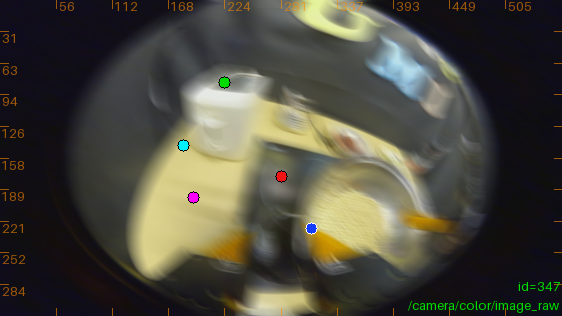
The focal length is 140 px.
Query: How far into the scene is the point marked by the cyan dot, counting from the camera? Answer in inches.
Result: 11.9
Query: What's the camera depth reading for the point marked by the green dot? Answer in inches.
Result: 9.8
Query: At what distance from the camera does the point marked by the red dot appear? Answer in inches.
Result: 10.6
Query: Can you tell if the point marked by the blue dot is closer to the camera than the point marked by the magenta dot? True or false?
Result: true
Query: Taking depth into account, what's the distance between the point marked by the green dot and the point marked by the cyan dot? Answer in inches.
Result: 8.2
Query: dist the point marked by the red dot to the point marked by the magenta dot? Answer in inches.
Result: 7.3
